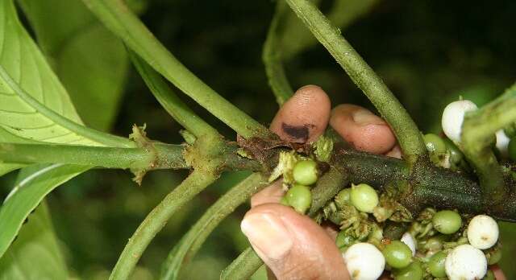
Measured from the camera, the ripe white fruit located at (455, 118) is 0.278 m away.
Measured in 3D, the distance from the unripe green fruit located at (397, 254) to the ripe white fruit located at (455, 118) is 0.042 m.
In camera coordinates, the spot at pixel (370, 199) has a depth of 0.267 m.
Seen from the camera, the unripe green fruit located at (397, 254) lies at a depth of 0.267 m.
Seen from the camera, the spot at pixel (401, 170) lies at a depth of 0.275 m.
From the look of it, the spot at pixel (56, 125) is 0.286 m from the camera.
The depth of the spot at pixel (325, 185) is 0.269 m.
